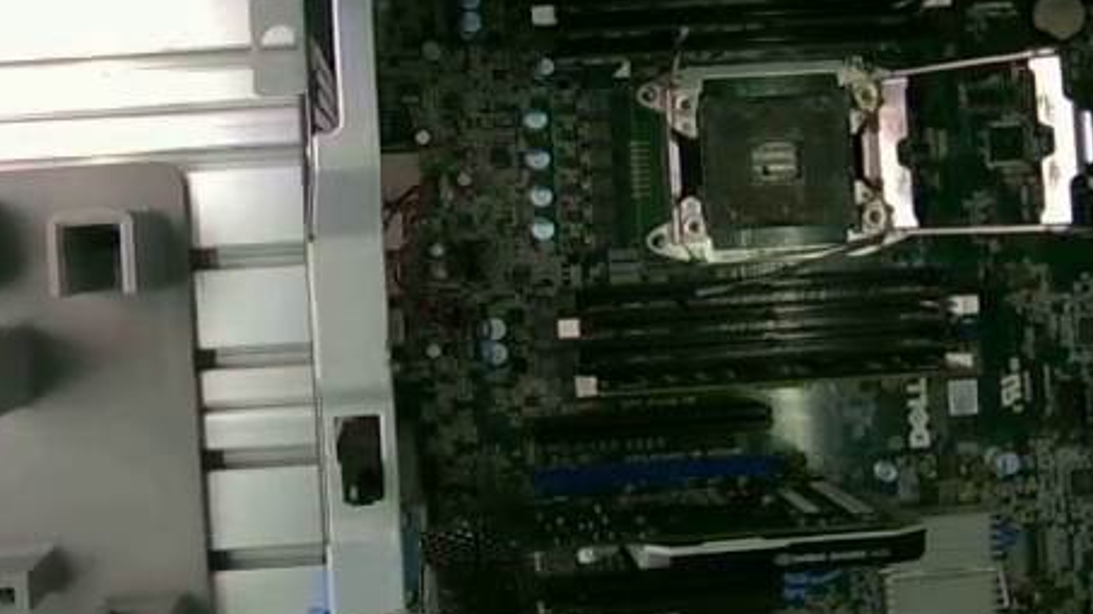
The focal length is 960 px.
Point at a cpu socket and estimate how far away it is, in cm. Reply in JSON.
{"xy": [786, 150], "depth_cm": 36.2}
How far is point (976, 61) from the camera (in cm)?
36.6
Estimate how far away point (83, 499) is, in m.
0.371
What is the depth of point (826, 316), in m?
0.361
